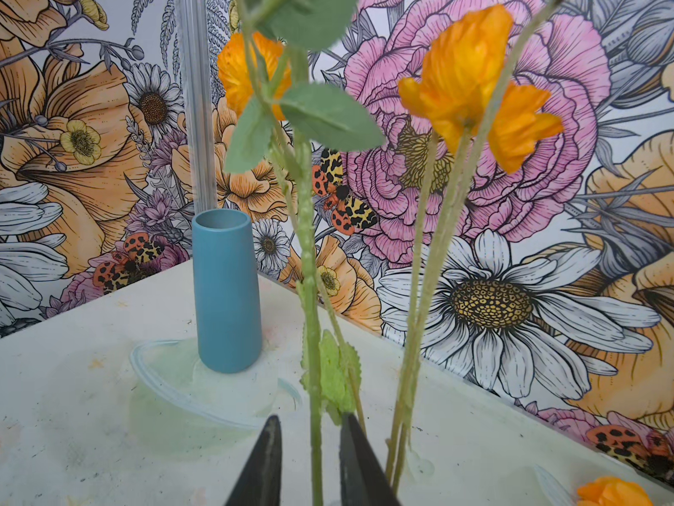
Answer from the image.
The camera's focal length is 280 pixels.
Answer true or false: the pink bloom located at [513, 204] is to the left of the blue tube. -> False.
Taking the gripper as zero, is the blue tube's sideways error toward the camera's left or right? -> Left.
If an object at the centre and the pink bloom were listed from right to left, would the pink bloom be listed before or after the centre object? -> Before.
